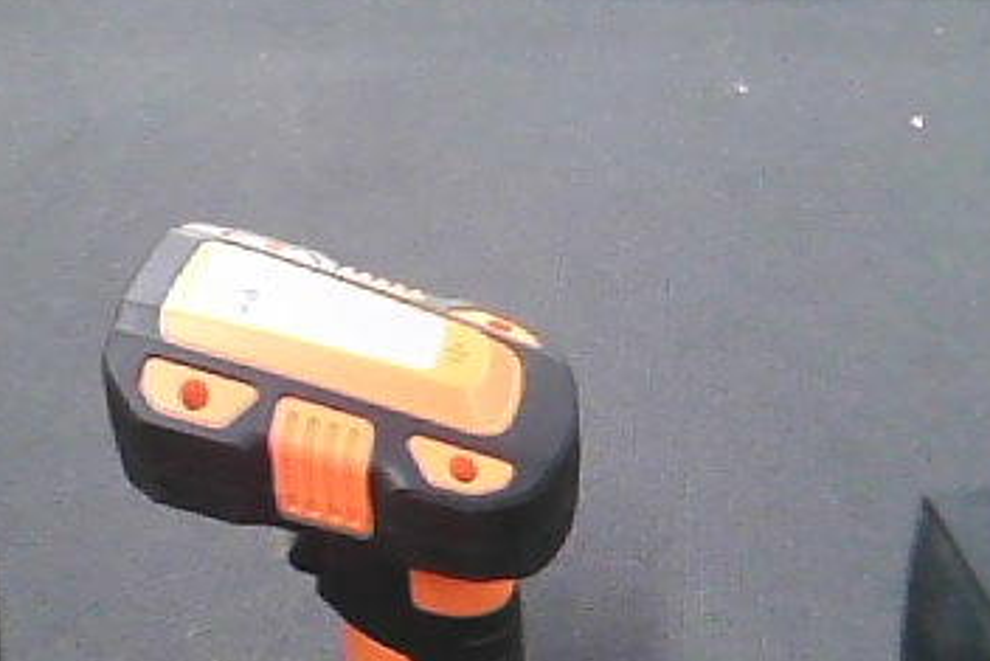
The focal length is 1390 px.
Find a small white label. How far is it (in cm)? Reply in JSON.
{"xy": [232, 285], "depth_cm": 30.2}
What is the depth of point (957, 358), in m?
0.553
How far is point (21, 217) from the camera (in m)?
0.690
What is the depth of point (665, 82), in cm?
77.4
